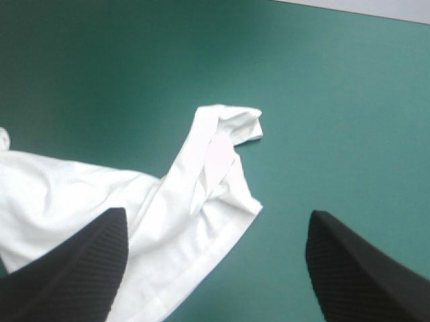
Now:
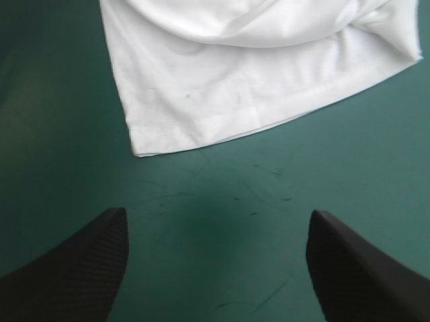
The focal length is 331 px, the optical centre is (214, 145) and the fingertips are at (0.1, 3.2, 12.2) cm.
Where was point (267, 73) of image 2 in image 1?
[158, 263]
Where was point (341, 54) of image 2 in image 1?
[208, 224]
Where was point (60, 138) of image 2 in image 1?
out of view
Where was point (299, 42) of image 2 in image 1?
[171, 236]
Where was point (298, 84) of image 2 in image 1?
[184, 261]
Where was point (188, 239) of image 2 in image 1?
out of view
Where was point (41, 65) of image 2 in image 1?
out of view
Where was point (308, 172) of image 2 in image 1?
out of view
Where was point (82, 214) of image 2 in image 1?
out of view
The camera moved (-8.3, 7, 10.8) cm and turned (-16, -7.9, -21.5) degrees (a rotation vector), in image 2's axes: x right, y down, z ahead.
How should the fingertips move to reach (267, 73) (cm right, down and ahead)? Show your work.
Match in image 1: (158, 263)
Lens distortion: small
With the camera's turn undone = (158, 263) rotated by (16, 7.9, 21.5) degrees = (185, 148)
Parallax in x = 185 - 267 = -82 px
Pixels from centre = 185 - 214 = -29 px
Depth = (focal length * move right - pixels from centre * move ahead) / parallax = (331 * (-8.3) - (-29) * 10.8) / (-82) = (-2747.3 - (-313.2)) / (-82) = -2434.1 / (-82) = 29.7 cm
Right of the camera = (x - centre x) * depth / focal length = (267 - 214) * 29.7 / 331 = 4.8 cm
Down from the camera = (y - centre y) * depth / focal length = (73 - 145) * 29.7 / 331 = -6.5 cm
From the fingertips = (right, down, depth) - fingertips = (4.8, -6.5, 29.7) - (0.1, 3.2, 12.2) = (4.7, -9.7, 17.5) cm
Is that point where the fingertips would close? no
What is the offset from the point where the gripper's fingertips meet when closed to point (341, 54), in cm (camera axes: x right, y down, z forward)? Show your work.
Match in image 1: (208, 224)
Lens distortion: small
With the camera's turn undone = (208, 224) rotated by (16, 7.9, 21.5) degrees = (242, 133)
Parallax in x = 242 - 341 = -99 px
Pixels from centre = 242 - 214 = 28 px
Depth = (focal length * move right - pixels from centre * move ahead) / parallax = (331 * (-8.3) - 28 * 10.8) / (-99) = (-2747.3 - 302.4) / (-99) = -3049.7 / (-99) = 30.8 cm
Right of the camera = (x - centre x) * depth / focal length = (341 - 214) * 30.8 / 331 = 11.8 cm
Down from the camera = (y - centre y) * depth / focal length = (54 - 145) * 30.8 / 331 = -8.5 cm
From the fingertips = (right, down, depth) - fingertips = (11.8, -8.5, 30.8) - (0.1, 3.2, 12.2) = (11.7, -11.7, 18.6) cm
Is that point where the fingertips would close? no
